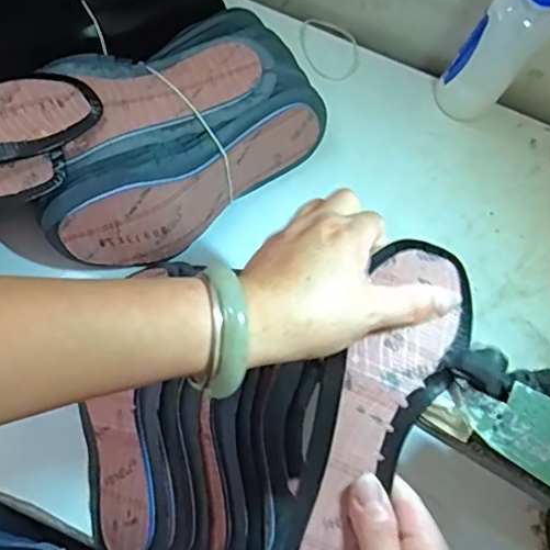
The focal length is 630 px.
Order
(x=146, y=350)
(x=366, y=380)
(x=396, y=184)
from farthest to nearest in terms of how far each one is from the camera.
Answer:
(x=396, y=184) > (x=366, y=380) > (x=146, y=350)

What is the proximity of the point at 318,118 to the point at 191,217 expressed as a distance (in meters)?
0.146

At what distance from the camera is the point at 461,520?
1.660 feet

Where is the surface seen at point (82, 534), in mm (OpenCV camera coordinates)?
(-153, 206, 501)

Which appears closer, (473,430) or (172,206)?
(473,430)

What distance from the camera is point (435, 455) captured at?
1.722ft

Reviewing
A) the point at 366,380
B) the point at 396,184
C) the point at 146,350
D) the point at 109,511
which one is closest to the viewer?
the point at 146,350

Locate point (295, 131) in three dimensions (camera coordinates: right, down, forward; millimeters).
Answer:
(18, -126, 548)

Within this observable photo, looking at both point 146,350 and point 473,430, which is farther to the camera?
point 473,430

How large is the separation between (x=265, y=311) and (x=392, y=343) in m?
0.088

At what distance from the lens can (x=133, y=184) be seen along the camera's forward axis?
48.7 cm

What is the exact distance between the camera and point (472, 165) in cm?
61.2

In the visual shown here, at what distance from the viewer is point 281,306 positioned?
1.061 feet

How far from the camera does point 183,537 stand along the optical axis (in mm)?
476

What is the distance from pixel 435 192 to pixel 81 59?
0.344 meters

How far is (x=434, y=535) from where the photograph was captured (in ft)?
1.135

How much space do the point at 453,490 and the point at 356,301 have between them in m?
0.252

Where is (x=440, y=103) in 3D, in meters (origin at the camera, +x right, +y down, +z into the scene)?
(0.163, -0.169, 0.619)

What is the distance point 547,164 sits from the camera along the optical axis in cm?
61.4

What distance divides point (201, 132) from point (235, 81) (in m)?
0.053

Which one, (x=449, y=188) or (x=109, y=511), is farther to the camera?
(x=449, y=188)

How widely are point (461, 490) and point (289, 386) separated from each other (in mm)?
160

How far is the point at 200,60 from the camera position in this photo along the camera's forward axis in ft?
1.740
